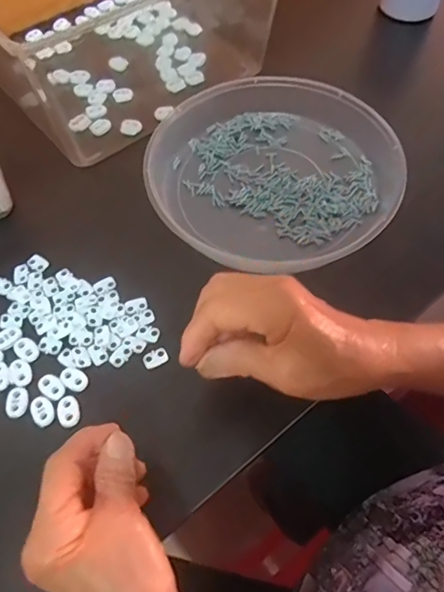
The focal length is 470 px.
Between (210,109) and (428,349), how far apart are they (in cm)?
35.1

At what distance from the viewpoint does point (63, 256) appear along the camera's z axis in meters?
0.423

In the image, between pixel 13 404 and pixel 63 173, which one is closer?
pixel 13 404

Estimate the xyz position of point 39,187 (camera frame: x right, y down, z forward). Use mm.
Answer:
(-182, -108, 465)

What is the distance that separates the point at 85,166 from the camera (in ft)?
1.574

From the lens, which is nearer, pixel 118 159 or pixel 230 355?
pixel 230 355

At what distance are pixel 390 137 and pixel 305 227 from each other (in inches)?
4.87

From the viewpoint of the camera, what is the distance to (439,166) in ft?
2.647

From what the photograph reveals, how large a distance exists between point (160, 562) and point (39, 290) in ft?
0.809

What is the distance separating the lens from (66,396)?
0.353 meters

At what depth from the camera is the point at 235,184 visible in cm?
46.2

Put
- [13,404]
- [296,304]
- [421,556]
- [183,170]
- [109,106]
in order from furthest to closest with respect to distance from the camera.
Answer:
1. [109,106]
2. [183,170]
3. [13,404]
4. [421,556]
5. [296,304]

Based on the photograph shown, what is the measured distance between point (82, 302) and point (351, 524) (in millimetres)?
319

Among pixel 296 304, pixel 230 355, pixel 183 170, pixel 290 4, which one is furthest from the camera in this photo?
pixel 290 4

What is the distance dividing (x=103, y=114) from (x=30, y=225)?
16.1 centimetres

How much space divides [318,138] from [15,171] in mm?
316

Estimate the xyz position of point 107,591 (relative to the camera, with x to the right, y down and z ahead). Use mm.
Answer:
(-56, 146, 230)

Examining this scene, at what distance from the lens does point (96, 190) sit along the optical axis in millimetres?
459

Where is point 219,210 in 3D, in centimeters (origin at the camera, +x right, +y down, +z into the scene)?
(-0.3, -8.2, 44.8)

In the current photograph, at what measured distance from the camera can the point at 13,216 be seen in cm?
44.7

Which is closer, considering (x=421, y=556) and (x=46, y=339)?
(x=421, y=556)

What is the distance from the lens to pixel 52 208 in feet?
1.477

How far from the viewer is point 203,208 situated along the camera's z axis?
450mm
